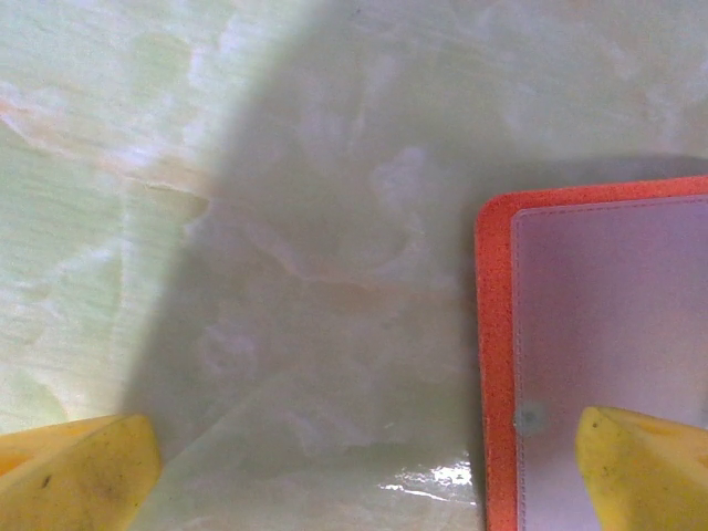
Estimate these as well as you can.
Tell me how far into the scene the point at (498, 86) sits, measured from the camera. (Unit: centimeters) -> 9.8 centimeters
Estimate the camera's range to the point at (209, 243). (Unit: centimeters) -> 9.1 centimeters
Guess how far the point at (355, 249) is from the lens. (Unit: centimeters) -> 9.6 centimeters
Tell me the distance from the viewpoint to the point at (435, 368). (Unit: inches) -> 4.0 inches
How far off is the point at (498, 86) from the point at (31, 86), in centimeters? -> 9.6 centimeters
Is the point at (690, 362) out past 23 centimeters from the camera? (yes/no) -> no
